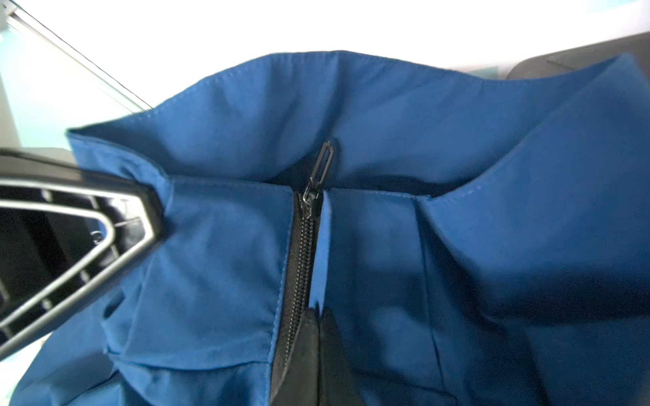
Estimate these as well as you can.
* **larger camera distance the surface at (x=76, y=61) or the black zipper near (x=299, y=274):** the surface at (x=76, y=61)
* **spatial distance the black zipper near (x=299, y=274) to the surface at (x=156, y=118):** 9 centimeters
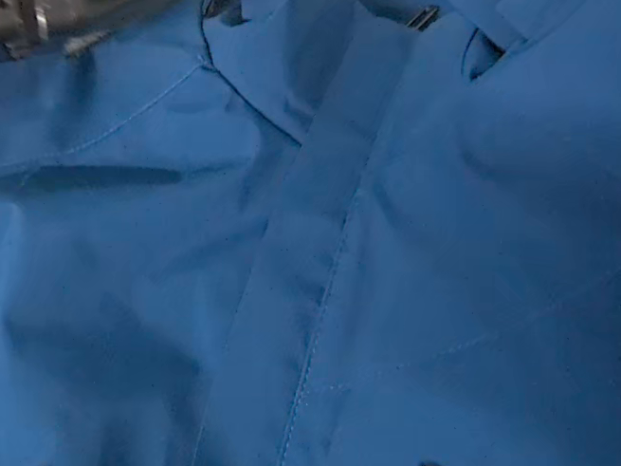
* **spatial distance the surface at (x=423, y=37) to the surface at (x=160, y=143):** 11 centimeters
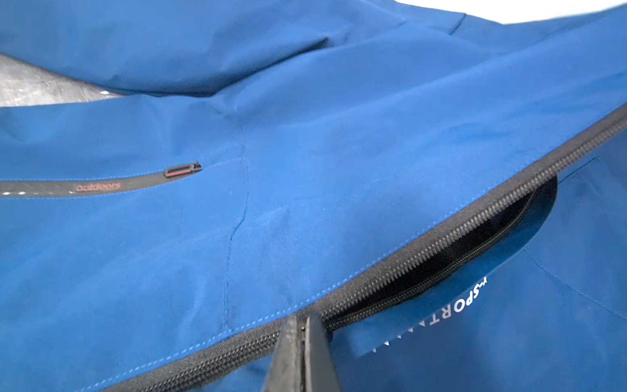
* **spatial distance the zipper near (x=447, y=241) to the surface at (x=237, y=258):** 9 centimeters
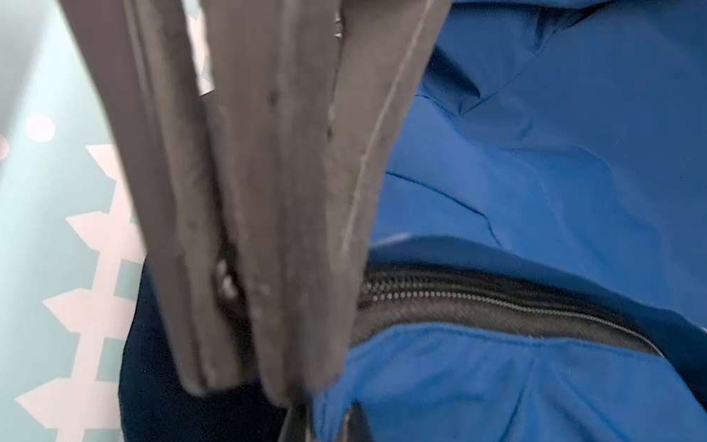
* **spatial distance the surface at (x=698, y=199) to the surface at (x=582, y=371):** 17 centimeters
